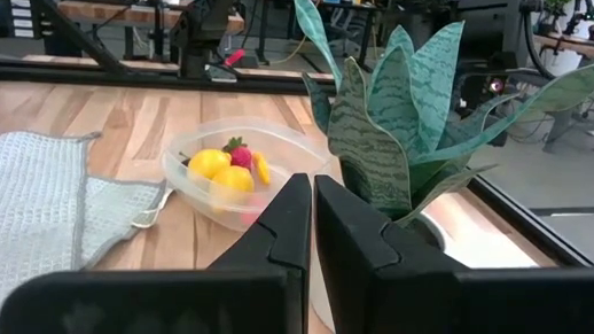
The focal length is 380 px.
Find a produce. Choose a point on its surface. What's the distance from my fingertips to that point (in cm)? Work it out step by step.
Where the fingertips would meet: pixel (321, 190), depth ~ 10.9 cm
Produce: pixel (209, 162), depth ~ 39.7 cm
Ahead = object depth - fingertip depth = 39.7 - 10.9 = 28.8 cm
Right of the fingertips ~ -9.1 cm
Down from the fingertips ~ 1.9 cm
Distance = sqrt(ahead**2 + right**2 + down**2) = sqrt(28.8**2 + (-9.1)**2 + 1.9**2) = 30.3 cm
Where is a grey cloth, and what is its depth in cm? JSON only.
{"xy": [23, 219], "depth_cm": 33.4}
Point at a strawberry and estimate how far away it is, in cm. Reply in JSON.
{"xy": [236, 148], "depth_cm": 45.5}
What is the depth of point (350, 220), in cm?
7.6
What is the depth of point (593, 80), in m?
0.177
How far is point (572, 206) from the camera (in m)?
2.326
